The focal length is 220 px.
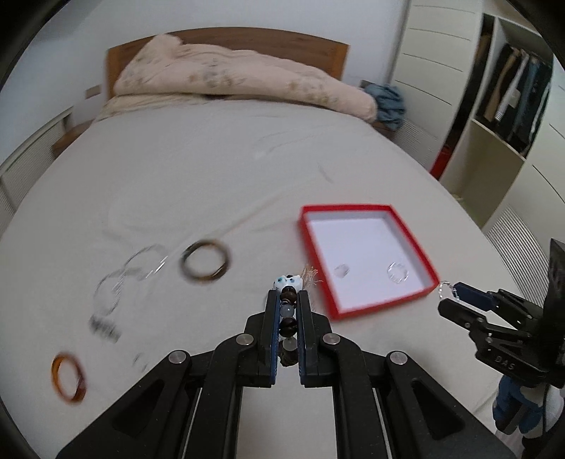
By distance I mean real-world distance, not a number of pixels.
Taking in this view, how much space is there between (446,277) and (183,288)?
477 millimetres

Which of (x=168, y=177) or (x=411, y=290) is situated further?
(x=168, y=177)

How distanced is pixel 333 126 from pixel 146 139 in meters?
0.766

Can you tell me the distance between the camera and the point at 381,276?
0.333 meters

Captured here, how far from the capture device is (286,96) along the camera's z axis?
39.78 inches

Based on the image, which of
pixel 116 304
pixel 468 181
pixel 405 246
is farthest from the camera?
pixel 468 181

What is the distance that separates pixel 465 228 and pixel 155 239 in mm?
803

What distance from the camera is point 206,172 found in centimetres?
46.5

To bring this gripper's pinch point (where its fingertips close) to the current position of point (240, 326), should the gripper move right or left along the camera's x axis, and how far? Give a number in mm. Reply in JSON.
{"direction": "left", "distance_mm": 58}

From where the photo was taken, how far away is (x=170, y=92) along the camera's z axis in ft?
2.802

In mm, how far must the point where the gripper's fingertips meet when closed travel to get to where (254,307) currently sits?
157

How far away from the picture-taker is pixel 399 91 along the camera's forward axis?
1.244m

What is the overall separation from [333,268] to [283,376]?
181 millimetres

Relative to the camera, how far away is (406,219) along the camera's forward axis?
0.465m

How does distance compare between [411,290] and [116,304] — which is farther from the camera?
[411,290]

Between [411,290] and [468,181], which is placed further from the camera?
[468,181]

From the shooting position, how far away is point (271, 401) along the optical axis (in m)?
0.192

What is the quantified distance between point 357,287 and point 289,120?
0.794 meters

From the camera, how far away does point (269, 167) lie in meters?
0.518

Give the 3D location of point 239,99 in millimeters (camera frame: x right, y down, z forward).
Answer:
(-264, -776, 1005)

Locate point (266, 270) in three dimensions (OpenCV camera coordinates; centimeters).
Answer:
(-3.1, 4.5, 31.5)

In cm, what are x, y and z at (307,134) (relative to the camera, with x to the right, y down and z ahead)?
(7.4, -39.0, 73.7)

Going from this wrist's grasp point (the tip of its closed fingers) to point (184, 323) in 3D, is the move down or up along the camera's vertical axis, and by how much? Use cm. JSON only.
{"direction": "down", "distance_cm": 7.2}

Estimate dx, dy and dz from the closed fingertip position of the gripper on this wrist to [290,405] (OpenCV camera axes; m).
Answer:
(0.003, 0.151, 0.061)

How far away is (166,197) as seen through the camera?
0.388 metres

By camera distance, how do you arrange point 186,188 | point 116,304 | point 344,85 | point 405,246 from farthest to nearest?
point 344,85
point 186,188
point 405,246
point 116,304

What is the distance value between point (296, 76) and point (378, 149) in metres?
0.663
